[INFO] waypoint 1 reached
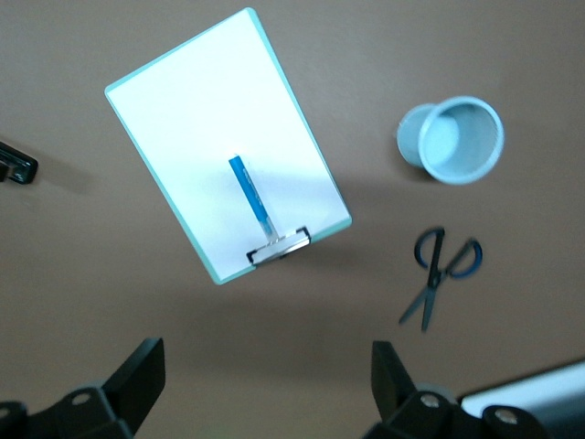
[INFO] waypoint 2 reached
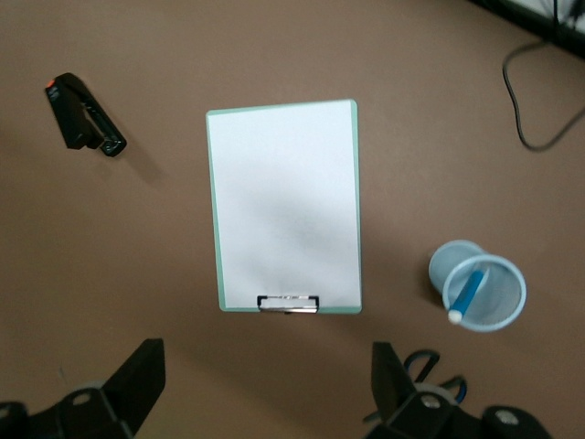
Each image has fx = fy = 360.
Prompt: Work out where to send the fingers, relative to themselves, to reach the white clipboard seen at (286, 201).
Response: Right: 0.001 m, up: 0.046 m, forward: 0.368 m

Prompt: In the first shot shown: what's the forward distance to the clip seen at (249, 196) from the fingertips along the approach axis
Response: 0.323 m

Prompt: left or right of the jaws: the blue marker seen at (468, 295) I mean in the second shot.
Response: Right

